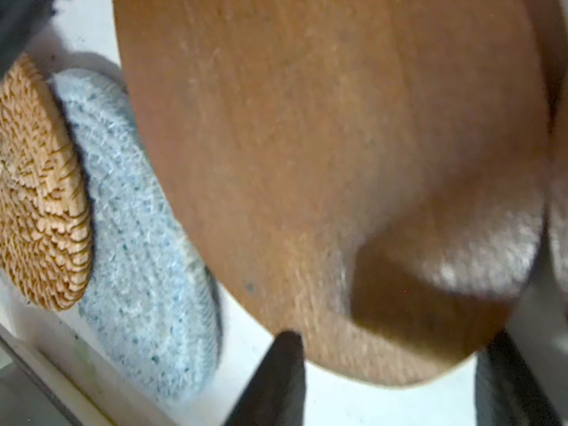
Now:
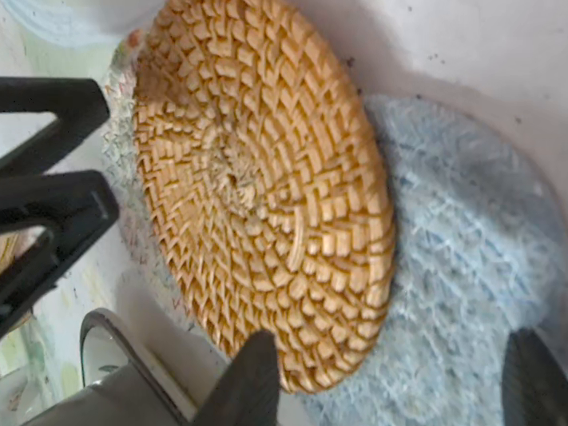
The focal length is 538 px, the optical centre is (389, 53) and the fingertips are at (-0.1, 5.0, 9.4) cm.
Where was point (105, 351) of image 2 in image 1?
out of view
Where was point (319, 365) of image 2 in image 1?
[68, 281]
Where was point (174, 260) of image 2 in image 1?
out of view
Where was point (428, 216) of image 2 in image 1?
[90, 144]
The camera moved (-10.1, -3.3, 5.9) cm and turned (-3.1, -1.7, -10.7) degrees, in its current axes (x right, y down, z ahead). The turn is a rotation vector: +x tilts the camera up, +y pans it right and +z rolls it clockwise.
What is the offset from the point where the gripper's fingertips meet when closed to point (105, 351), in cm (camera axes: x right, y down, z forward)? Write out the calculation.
Match in image 1: out of view, so can't triangulate
Estimated depth ≈ 24.4 cm
Right of the camera ≈ -12.9 cm
Down from the camera ≈ 12.6 cm
From the fingertips = (right, down, depth) − fingertips = (-12.9, 12.6, 24.4) − (-0.1, 5.0, 9.4) = (-12.8, 7.6, 15.0) cm
Between the fingers? no
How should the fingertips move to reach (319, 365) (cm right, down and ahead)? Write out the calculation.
Match in image 1: (68, 281)
Lens distortion: small
Without the rotation = (68, 281) rotated by (3.1, 1.7, 10.7) degrees = (62, 185)
Shift in x = 62 − 319 = -257 px
Pixels from centre = 62 − 389 = -327 px
Depth = (focal length × move right − pixels from centre × move ahead) ÷ shift = (538 × (-10.1) − (-327) × 5.9) ÷ (-257) = (-5433.8 − (-1929.3)) ÷ (-257) = -3504.5 ÷ (-257) = 13.6 cm
Right of the camera ≈ -1.8 cm
Down from the camera ≈ 7.4 cm
From the fingertips = (right, down, depth) − fingertips = (-1.8, 7.4, 13.6) − (-0.1, 5.0, 9.4) = (-1.7, 2.4, 4.2) cm
Between the fingers? no
